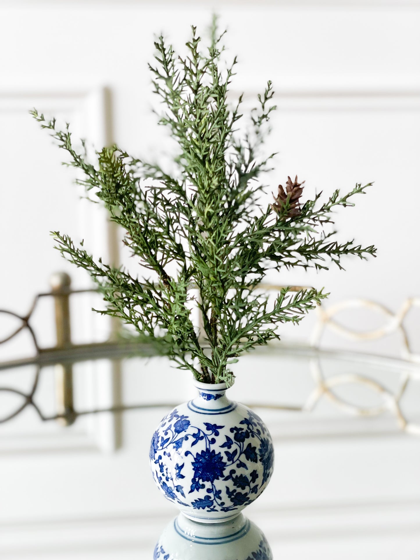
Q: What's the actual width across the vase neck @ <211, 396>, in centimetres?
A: Something like 2.8 cm.
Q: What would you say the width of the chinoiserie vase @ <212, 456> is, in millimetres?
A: 99 mm
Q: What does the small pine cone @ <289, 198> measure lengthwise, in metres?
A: It's about 0.033 m long.
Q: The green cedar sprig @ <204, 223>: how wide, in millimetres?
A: Looks like 248 mm.
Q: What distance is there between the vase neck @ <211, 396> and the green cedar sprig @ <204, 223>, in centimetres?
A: Just about 14.7 cm.
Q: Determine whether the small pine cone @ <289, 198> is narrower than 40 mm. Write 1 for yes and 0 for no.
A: 1
